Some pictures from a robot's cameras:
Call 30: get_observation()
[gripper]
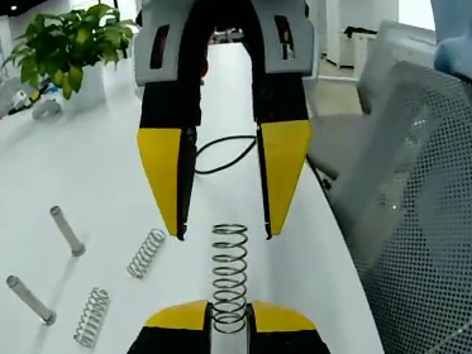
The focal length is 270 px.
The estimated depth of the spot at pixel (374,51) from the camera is 103.4 centimetres.
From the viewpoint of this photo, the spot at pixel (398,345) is 15.4 centimetres away.
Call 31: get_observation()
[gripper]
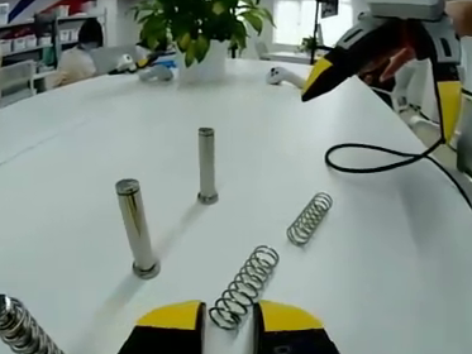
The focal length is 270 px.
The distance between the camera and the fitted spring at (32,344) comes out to 5.6 centimetres.
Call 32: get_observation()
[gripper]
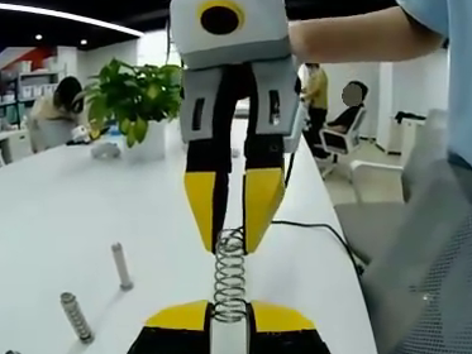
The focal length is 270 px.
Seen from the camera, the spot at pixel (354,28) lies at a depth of 25.1 centimetres.
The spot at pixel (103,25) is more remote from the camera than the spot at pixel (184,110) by 437.2 centimetres.
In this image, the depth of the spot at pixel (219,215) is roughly 15.1 centimetres.
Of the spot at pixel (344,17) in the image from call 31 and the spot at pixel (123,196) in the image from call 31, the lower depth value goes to the spot at pixel (123,196) in the image from call 31.
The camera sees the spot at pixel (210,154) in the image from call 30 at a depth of 38.2 centimetres.
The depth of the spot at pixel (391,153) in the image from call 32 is 409.4 centimetres.
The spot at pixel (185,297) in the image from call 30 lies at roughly 19.4 centimetres from the camera.
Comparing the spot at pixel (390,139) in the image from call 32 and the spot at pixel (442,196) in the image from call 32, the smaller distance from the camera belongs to the spot at pixel (442,196) in the image from call 32.
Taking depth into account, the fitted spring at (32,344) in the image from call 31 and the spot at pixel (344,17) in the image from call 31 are 579.2 centimetres apart.
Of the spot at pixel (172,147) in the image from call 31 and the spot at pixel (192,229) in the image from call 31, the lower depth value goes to the spot at pixel (192,229) in the image from call 31.
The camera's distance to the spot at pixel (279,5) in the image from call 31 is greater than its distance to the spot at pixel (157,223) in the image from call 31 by 450.0 centimetres.
